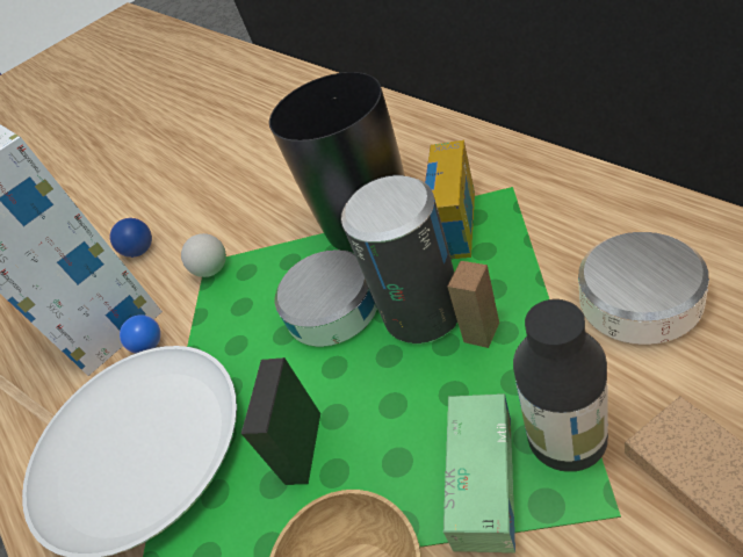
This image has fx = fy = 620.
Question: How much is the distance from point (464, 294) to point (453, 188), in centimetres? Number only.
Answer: 12

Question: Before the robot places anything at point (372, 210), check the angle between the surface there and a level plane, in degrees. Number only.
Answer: 0

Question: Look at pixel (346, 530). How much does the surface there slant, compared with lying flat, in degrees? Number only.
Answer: 49

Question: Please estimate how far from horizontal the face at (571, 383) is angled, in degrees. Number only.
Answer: 63

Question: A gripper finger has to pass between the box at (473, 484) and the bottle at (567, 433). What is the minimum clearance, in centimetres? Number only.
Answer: 1

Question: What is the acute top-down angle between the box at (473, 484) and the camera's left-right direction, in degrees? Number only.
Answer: 83

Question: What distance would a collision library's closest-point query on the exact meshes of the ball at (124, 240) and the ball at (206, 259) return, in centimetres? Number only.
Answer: 7

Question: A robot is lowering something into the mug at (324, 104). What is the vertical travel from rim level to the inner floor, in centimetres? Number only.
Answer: 13

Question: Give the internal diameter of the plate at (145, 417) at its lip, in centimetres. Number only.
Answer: 17

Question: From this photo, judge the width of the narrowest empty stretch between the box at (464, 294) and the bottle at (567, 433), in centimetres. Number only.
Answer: 6

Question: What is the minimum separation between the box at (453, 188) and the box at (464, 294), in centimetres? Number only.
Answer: 7

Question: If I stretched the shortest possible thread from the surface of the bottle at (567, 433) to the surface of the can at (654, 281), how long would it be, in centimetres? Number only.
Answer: 6

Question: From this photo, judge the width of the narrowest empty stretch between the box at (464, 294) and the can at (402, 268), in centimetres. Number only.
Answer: 1

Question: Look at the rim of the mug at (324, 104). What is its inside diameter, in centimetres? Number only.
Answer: 10

